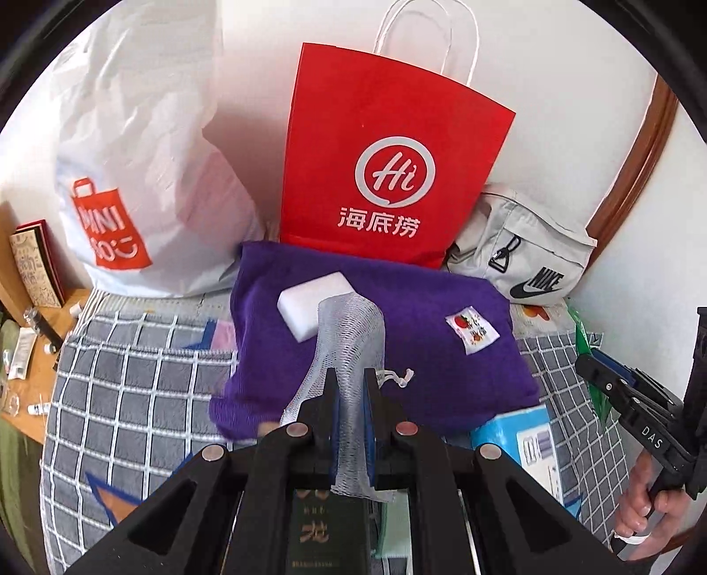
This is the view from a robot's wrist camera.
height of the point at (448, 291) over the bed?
Its height is 1.5 cm.

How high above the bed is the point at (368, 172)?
Its height is 14.6 cm.

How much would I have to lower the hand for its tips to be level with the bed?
The drop is 13.5 cm.

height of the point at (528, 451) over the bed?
Its height is 5.9 cm.

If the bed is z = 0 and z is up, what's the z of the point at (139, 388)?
Its height is 0.0 cm.

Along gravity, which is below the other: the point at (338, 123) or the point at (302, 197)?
It's the point at (302, 197).

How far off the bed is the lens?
It's 25.6 cm up.

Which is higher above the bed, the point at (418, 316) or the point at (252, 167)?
It's the point at (252, 167).

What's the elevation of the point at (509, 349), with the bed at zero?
It's 2.4 cm up.

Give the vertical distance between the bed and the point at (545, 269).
It's 9.0 cm up.

